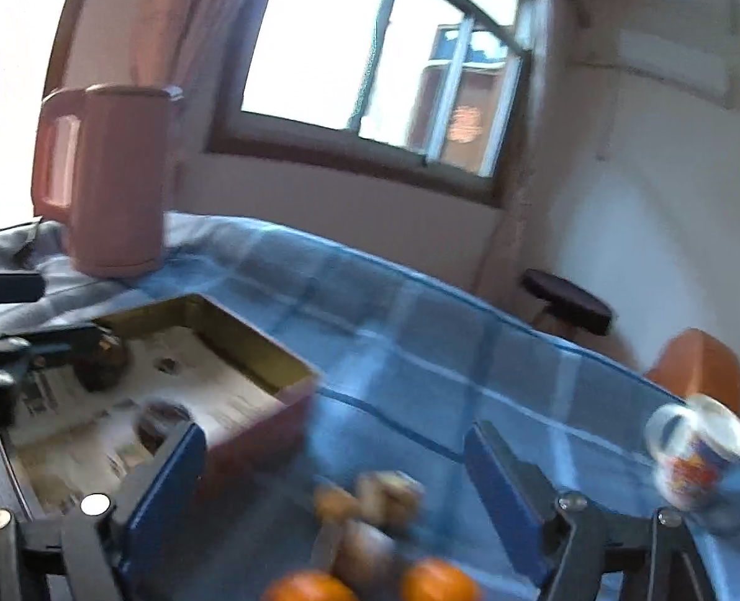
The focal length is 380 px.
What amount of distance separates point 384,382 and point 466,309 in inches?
5.93

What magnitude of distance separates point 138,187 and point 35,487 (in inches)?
13.33

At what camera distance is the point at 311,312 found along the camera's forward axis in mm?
405

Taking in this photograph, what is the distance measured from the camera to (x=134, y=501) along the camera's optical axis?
0.06m

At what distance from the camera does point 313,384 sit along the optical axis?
0.763 feet

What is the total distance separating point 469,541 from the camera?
20.0 cm

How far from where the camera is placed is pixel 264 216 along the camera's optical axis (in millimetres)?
1312

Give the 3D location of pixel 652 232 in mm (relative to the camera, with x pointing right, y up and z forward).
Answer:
(1762, 446, 1847)

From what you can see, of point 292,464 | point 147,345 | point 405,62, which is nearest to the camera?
point 292,464

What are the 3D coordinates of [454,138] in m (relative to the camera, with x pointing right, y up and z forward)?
(0.492, 0.923, 1.990)

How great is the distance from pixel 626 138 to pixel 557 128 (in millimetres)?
515

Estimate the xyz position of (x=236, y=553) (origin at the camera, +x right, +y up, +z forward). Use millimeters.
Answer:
(-65, -128, 152)

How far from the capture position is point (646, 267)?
1.90 metres

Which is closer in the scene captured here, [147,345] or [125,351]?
[125,351]

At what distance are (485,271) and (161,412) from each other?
2.47 meters

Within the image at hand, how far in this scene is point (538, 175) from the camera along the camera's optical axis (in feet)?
7.85

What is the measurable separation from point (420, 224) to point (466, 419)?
165.9 cm

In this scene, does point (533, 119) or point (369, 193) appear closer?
point (369, 193)

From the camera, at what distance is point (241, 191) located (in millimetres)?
1202

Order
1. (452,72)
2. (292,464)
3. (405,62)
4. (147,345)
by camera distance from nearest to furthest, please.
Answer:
(292,464) → (147,345) → (405,62) → (452,72)

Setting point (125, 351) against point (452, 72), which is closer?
point (125, 351)

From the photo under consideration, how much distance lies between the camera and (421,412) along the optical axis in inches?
12.24

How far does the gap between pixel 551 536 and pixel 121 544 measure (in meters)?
0.09
